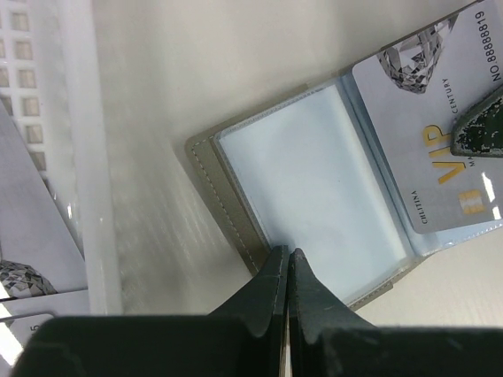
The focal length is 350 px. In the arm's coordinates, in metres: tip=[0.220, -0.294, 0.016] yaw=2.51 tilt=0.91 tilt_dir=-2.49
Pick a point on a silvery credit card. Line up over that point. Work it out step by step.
Silvery credit card: pixel (439, 133)
Spot straight below the gripper: (281, 255)
Gap right in the image ≈ 0.056 m
Gap up in the image ≈ 0.051 m
Image right, in the arm's axes = (cos(yaw), sin(yaw)) = (cos(2.51), sin(2.51)) = (-0.807, 0.590)
Image up, in the arm's axes = (-sin(yaw), cos(yaw)) = (-0.590, -0.807)
Move = gap right × image right + gap up × image up = 0.056 × (-0.807, 0.590) + 0.051 × (-0.590, -0.807) = (-0.075, -0.008) m
New position = tip + move = (0.220, -0.294) + (-0.075, -0.008) = (0.145, -0.302) m
Length of the move = √((-0.075)² + (-0.008)²) = 0.075 m
Lined up before the move (within 0.02 m)? 0.075 ≥ 0.02, so no
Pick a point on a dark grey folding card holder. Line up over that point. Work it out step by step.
Dark grey folding card holder: pixel (303, 184)
Spot straight below the gripper: (281, 255)
Gap right in the image ≈ 0.008 m
Gap up in the image ≈ 0.032 m
Image right, in the arm's axes = (cos(yaw), sin(yaw)) = (cos(2.51), sin(2.51)) = (-0.807, 0.590)
Image up, in the arm's axes = (-sin(yaw), cos(yaw)) = (-0.590, -0.807)
Move = gap right × image right + gap up × image up = 0.008 × (-0.807, 0.590) + 0.032 × (-0.590, -0.807) = (-0.025, -0.021) m
New position = tip + move = (0.220, -0.294) + (-0.025, -0.021) = (0.195, -0.315) m
Length of the move = √((-0.025)² + (-0.021)²) = 0.033 m
Lined up before the move (within 0.02 m)? 0.033 ≥ 0.02, so no
